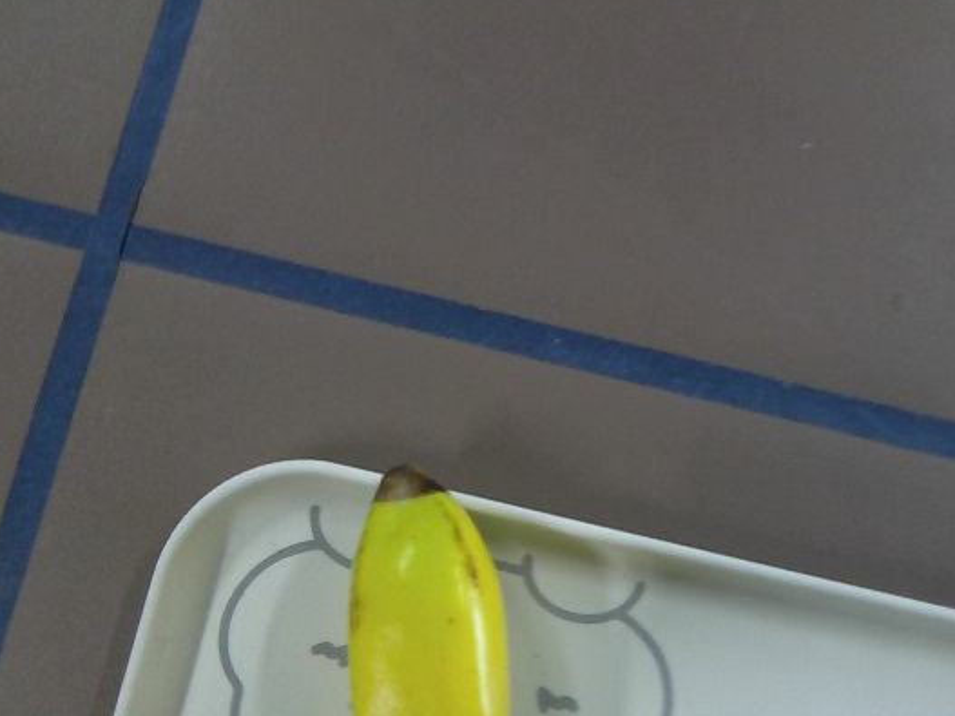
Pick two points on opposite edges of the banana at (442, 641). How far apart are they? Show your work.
Actual span ≈ 3.3 cm
Endpoints: (350, 646), (504, 639)
Apparent span = √((504 − 350)² + (646 − 639)²) = 154 px
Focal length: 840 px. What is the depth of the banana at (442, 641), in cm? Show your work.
Depth = focal length × actual span ÷ apparent span = 840 × 3.3 ÷ 154 = 18.0 cm
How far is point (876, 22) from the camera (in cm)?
23.2
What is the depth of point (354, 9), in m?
0.228
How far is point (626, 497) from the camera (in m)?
0.216
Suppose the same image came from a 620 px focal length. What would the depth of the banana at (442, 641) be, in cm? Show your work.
Depth = focal length × actual span ÷ apparent span = 620 × 3.3 ÷ 154 = 13.3 cm
